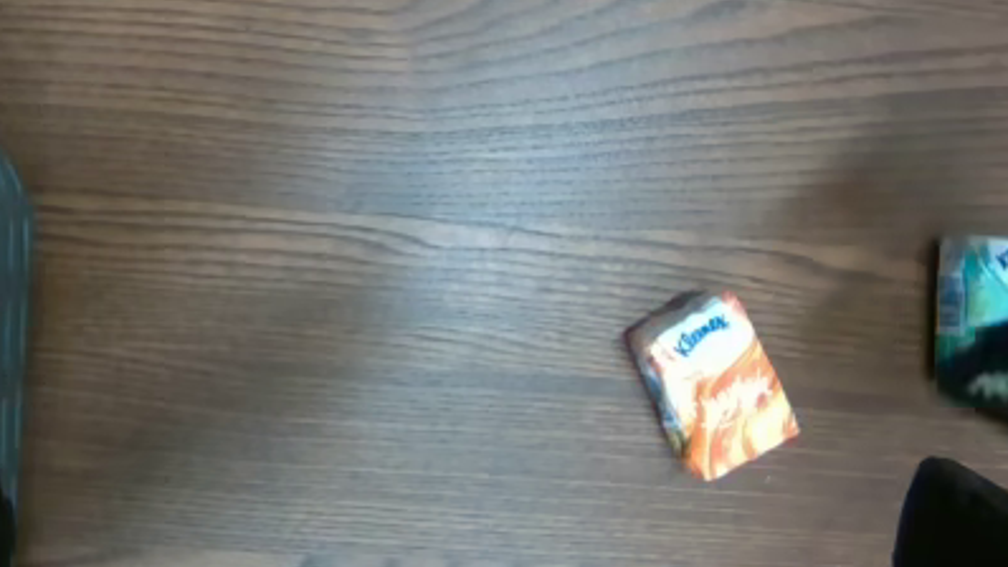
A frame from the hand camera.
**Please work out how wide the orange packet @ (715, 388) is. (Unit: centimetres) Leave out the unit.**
5.5

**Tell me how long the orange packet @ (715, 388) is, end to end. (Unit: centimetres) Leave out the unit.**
7.9

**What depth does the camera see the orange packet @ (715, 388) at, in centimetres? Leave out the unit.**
37.5

